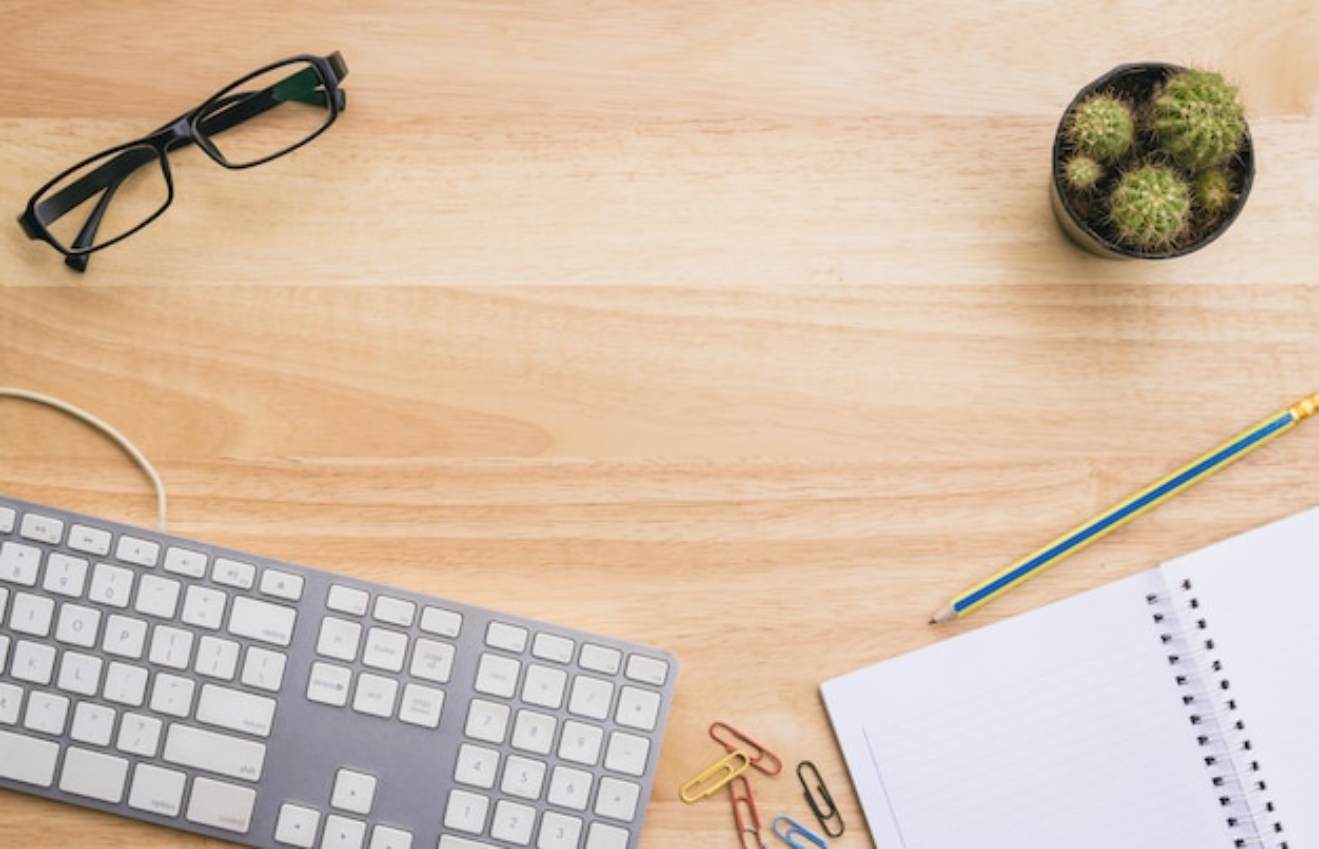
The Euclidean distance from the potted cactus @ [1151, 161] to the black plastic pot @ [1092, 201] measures 3 cm.
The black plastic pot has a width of 7 cm.
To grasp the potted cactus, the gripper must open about 7 cm.
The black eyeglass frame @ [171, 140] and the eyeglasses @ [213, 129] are 2 cm apart.
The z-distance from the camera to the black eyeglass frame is 75 cm.
